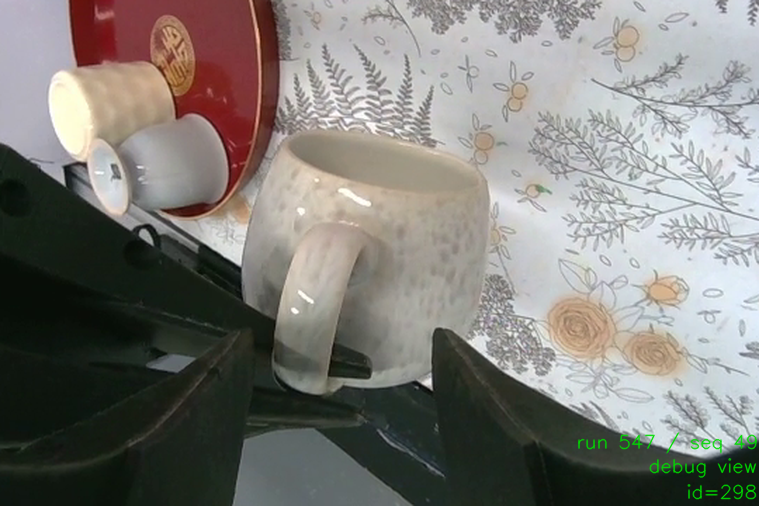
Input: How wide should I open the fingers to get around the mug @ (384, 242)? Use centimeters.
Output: 8.6 cm
